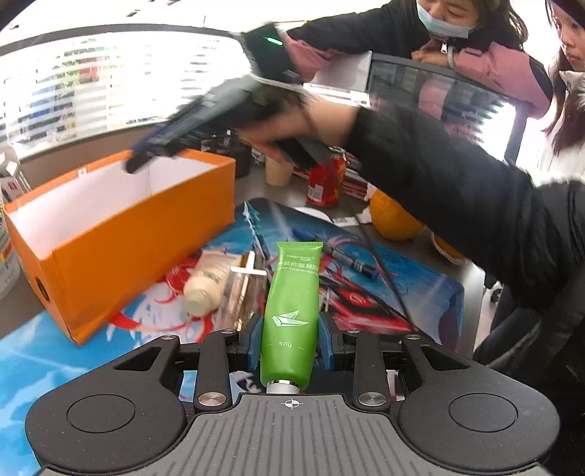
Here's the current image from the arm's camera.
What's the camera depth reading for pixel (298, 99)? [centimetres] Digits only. 22.2
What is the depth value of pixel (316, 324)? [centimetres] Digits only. 13.0
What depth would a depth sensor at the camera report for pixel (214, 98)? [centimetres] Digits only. 19.5
